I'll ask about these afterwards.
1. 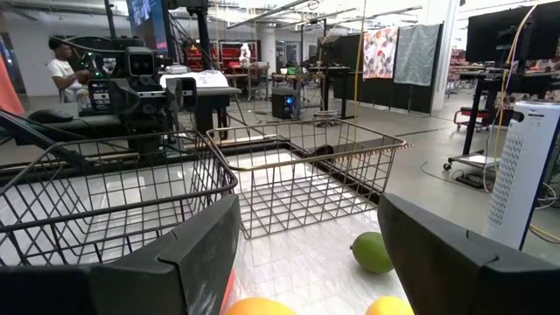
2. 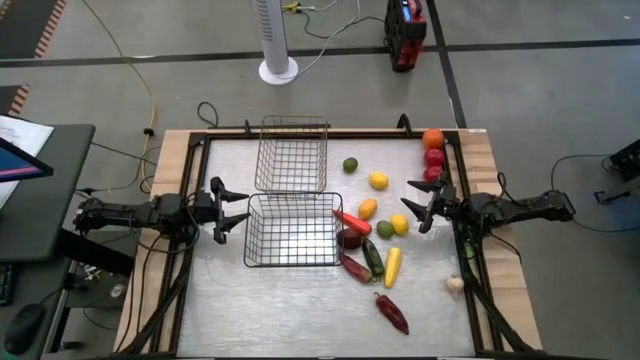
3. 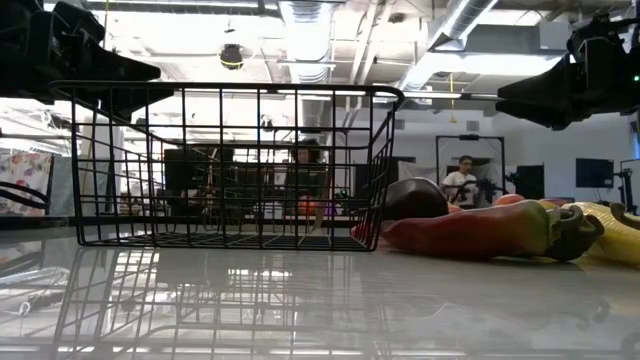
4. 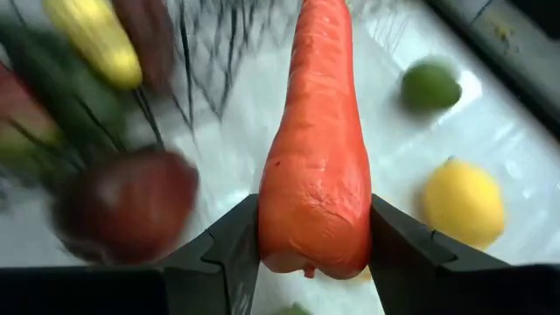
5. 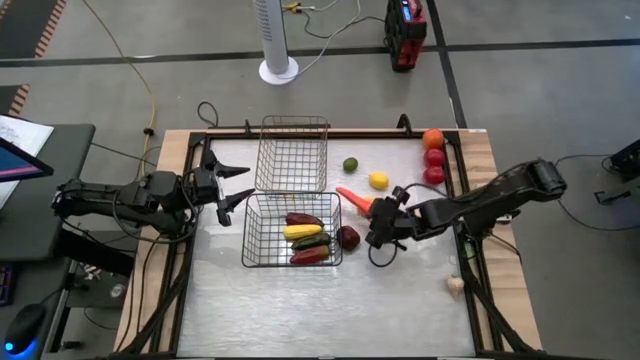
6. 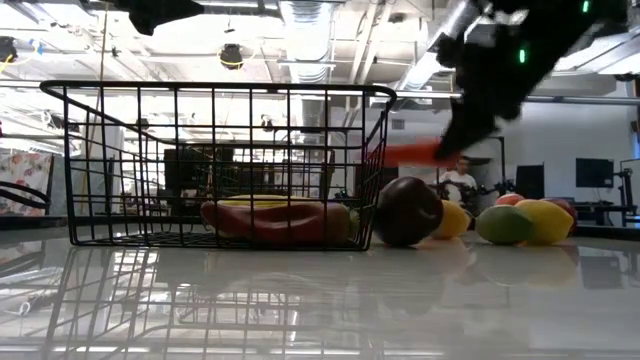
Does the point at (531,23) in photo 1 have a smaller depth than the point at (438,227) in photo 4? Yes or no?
no

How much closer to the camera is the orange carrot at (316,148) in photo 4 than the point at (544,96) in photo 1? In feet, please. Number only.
8

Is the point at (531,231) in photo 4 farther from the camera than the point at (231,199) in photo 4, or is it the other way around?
point at (531,231) in photo 4

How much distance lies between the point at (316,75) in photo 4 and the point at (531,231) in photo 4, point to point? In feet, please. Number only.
1

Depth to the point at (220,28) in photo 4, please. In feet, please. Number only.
1

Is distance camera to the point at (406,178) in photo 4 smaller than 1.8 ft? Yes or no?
yes

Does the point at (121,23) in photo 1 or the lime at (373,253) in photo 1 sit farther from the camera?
point at (121,23) in photo 1

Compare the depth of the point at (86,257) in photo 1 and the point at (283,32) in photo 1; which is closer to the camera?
point at (86,257) in photo 1

